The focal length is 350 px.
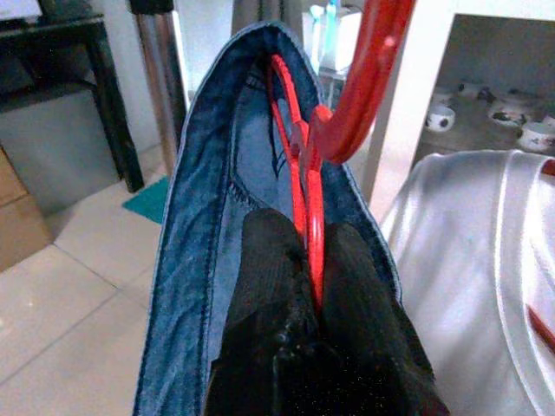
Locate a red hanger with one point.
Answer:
(305, 173)

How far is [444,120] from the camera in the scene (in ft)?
2.111

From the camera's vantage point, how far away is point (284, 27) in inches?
5.56

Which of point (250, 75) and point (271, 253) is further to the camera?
point (250, 75)

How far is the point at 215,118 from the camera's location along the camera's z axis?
0.178 metres

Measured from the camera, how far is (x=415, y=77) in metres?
0.581

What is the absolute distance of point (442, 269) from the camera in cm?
28.3

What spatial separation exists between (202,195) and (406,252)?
22.2 centimetres

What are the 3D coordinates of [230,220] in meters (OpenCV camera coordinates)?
(-0.027, 0.009, 0.191)

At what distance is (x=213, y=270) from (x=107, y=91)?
1274 millimetres

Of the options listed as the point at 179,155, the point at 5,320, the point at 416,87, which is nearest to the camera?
the point at 179,155

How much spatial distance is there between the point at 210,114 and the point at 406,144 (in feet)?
1.811

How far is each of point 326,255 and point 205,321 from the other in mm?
131

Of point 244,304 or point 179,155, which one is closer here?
point 244,304

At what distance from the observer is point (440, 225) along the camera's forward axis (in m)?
0.291

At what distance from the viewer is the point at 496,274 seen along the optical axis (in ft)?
0.778

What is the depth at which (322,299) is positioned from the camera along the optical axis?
6.9 centimetres

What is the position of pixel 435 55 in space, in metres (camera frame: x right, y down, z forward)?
(0.247, -0.235, 0.548)
